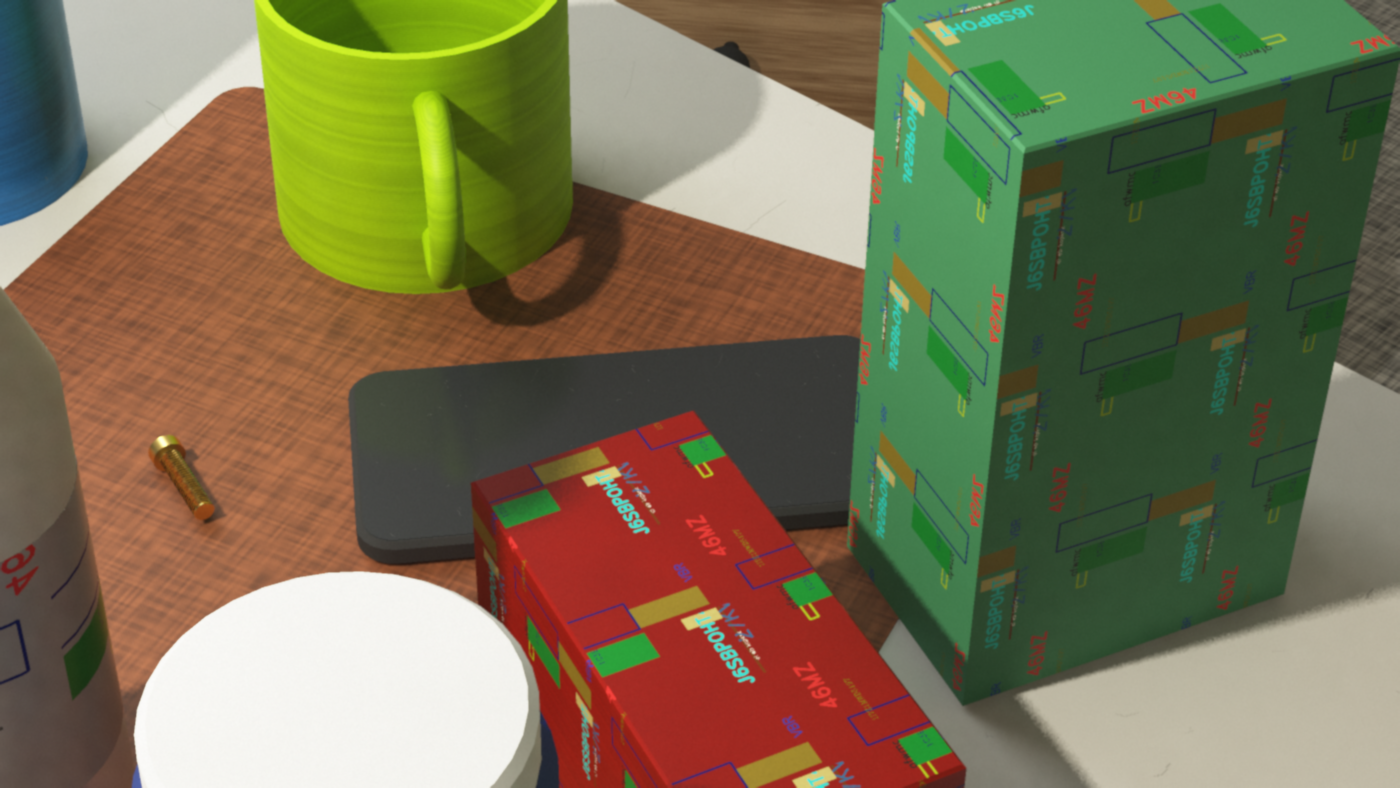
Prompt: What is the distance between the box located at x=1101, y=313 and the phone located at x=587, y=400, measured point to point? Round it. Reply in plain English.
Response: About 7 inches, straight-line.

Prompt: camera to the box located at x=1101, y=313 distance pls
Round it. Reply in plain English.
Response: Depth: 24 inches.

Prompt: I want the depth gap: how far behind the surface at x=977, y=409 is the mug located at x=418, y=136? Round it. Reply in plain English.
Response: It's 5 inches farther away.

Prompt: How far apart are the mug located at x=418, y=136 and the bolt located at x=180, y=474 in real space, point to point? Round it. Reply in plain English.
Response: Looks like 4 inches.

